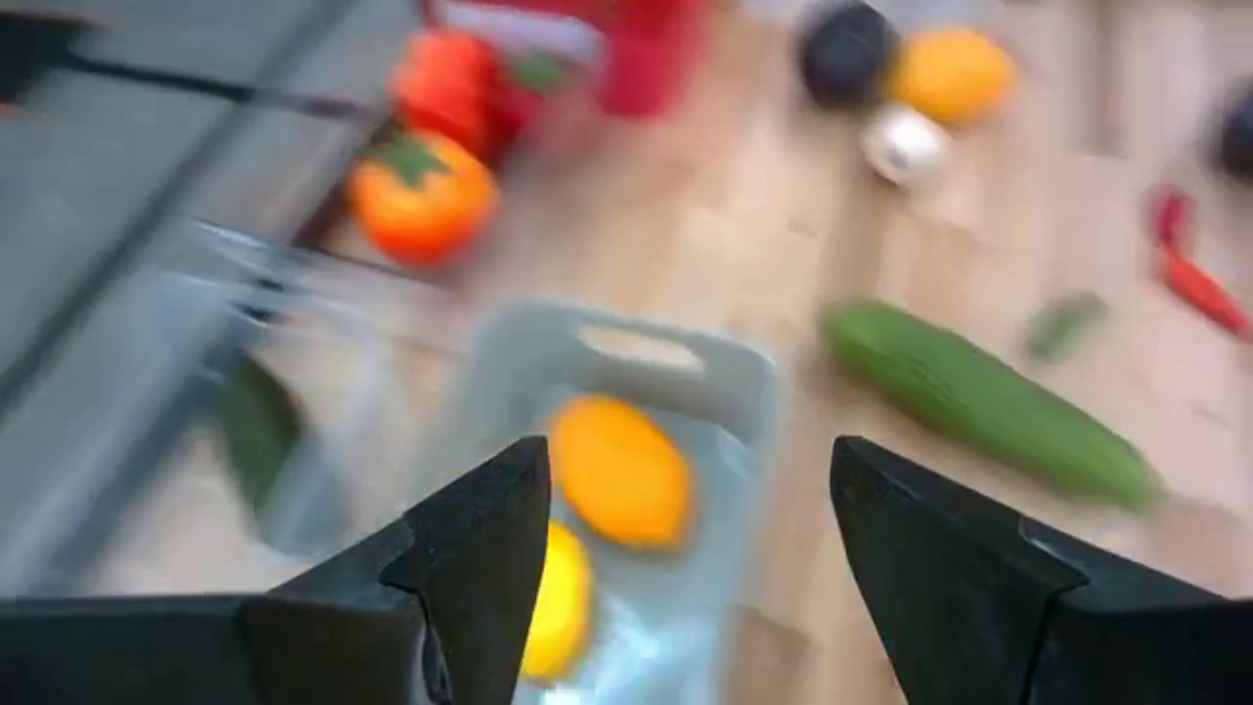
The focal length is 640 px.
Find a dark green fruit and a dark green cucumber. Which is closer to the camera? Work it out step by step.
Dark green fruit: pixel (850, 40), depth ≈ 40.9 cm
Dark green cucumber: pixel (932, 373), depth ≈ 30.5 cm
Compare the depths: 30.5 < 40.9
Closer to the camera: dark green cucumber
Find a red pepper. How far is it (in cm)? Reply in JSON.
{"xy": [1189, 282], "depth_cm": 34.8}
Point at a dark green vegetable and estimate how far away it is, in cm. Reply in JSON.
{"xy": [259, 414], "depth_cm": 32.8}
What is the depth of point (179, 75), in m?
1.97
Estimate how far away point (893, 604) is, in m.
0.09
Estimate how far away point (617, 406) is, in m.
0.29
